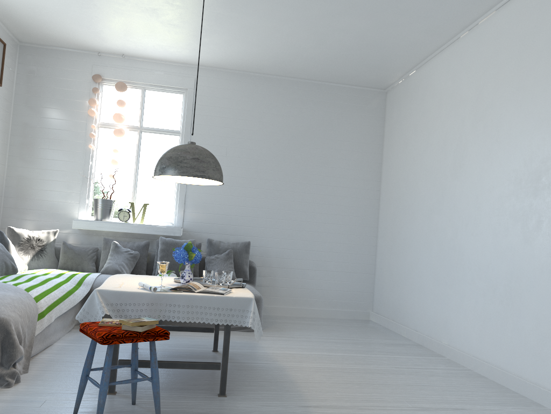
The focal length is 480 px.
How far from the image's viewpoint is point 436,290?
5.62m

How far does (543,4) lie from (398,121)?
2996mm

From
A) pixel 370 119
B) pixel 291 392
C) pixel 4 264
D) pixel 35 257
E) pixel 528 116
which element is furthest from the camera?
pixel 370 119

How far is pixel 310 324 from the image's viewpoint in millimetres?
6660

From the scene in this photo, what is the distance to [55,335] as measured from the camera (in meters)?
4.64

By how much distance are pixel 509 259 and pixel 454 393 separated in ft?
4.37

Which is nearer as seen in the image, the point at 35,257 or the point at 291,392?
the point at 291,392

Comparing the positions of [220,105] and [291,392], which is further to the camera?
[220,105]

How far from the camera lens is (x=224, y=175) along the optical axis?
23.8ft

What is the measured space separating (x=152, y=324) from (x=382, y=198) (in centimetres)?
530

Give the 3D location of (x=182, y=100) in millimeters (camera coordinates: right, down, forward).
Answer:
(-1420, -1748, 7257)

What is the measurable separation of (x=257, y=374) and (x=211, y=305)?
39.7 inches

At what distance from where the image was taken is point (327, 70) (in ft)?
23.0

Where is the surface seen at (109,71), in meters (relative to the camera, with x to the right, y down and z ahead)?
(-2.44, -2.11, 7.02)

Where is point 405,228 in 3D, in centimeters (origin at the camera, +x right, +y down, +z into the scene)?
(180, 17, 659)

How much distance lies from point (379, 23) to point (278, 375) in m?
3.97

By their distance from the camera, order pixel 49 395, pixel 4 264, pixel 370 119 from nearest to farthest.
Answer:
pixel 49 395 → pixel 4 264 → pixel 370 119

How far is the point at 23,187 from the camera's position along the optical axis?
6.77m

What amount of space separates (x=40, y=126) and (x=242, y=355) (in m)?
4.59

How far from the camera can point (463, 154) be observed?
5289 mm

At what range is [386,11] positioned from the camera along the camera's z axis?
5127mm

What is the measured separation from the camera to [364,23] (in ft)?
17.9

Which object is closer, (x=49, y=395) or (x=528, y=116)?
(x=49, y=395)
